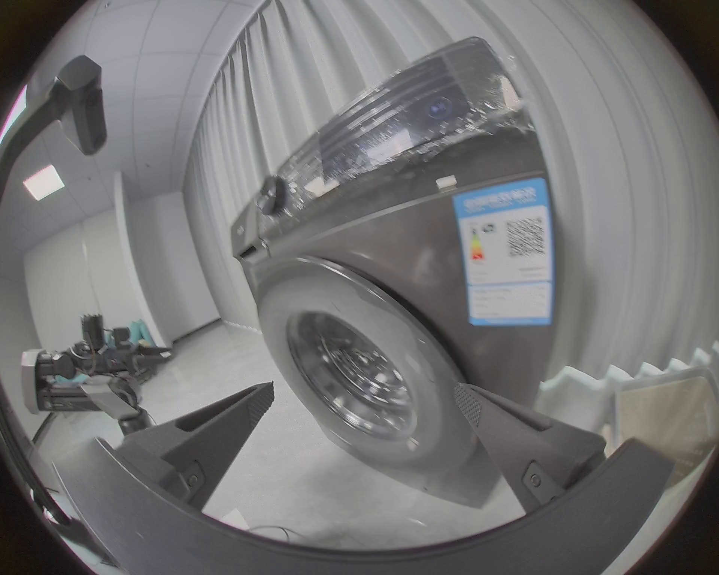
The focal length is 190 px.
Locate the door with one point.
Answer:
[359,374]

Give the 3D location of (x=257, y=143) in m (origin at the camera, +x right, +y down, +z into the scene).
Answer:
(-0.659, -0.937, 0.992)

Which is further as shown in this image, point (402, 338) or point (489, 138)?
point (402, 338)

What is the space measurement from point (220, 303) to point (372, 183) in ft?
12.143

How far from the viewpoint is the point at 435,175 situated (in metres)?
0.129

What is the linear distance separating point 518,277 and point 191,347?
3662 mm

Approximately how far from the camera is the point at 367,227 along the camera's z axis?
18.6 cm

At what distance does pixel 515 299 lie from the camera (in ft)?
0.415

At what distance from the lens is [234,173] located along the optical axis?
1.267 meters

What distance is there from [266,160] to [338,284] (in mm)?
1291

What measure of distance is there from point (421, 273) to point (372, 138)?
12.8 centimetres

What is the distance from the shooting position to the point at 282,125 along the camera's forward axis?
834mm

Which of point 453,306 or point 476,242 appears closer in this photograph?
point 476,242

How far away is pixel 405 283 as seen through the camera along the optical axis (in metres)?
0.186

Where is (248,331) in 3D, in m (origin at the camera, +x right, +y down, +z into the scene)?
(-1.493, 0.599, 2.369)

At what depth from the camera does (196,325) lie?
2.887 meters

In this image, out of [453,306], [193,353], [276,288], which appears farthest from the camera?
[193,353]

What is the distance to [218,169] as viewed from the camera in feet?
4.658
